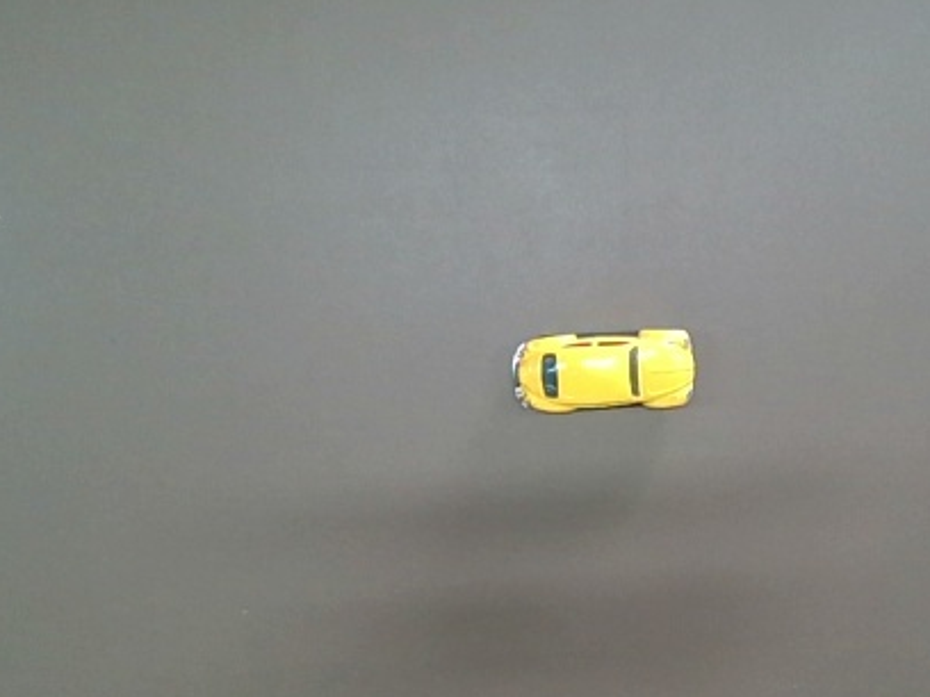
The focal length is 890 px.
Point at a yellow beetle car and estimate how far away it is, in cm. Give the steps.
Position in the image: (564, 374)
Edge pixels: (513, 373), (693, 369)
Apparent span = √((693 − 513)² + (373 − 369)²) = 180 px
Real span ≈ 10.7 cm
Distance from the camera = focal length × real span ÷ apparent span = 890 × 10.7 ÷ 180 = 52.9 cm
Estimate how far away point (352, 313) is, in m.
0.540
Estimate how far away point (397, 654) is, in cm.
57.0
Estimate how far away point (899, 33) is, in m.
0.527
